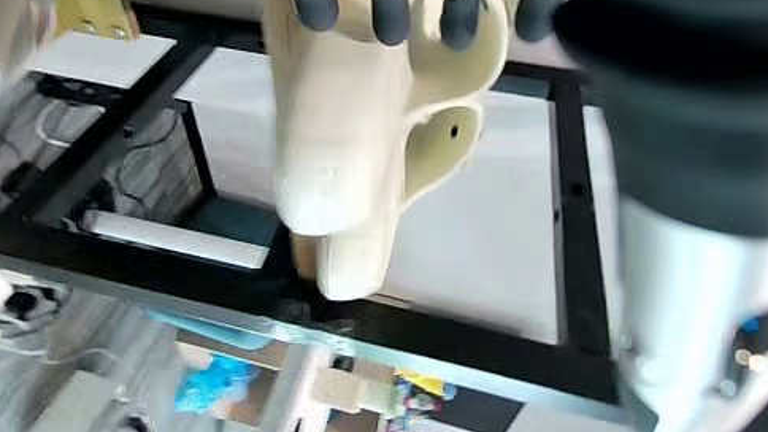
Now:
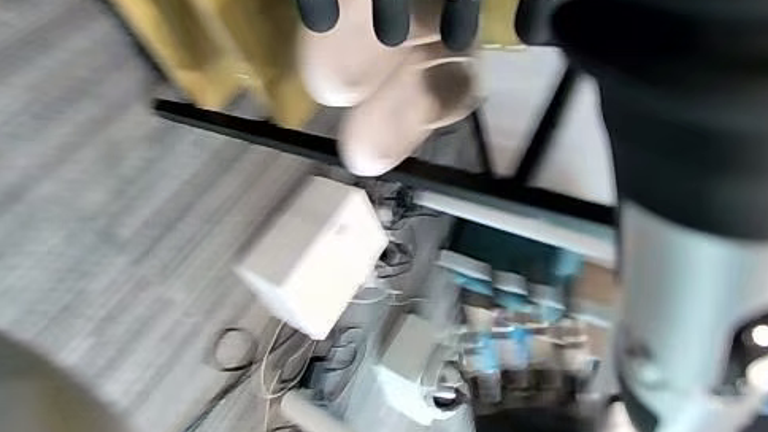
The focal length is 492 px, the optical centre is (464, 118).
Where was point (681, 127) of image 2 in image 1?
on the gripper
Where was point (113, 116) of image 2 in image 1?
out of view
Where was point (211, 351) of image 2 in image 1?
out of view
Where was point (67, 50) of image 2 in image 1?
out of view
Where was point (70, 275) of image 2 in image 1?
out of view
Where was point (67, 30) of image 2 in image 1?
out of view
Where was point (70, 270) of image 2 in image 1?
out of view
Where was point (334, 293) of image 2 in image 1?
out of view
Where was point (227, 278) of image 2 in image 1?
out of view
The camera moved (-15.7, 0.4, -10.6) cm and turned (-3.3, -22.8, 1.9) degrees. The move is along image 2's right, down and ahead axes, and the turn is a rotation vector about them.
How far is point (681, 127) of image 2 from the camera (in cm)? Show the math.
Match in image 1: it moves with the camera, so can't triangulate
Depth by eye ≈ 6.0 cm
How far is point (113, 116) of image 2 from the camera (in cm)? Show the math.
Match in image 1: out of view, so can't triangulate
Depth by eye ≈ 73.9 cm
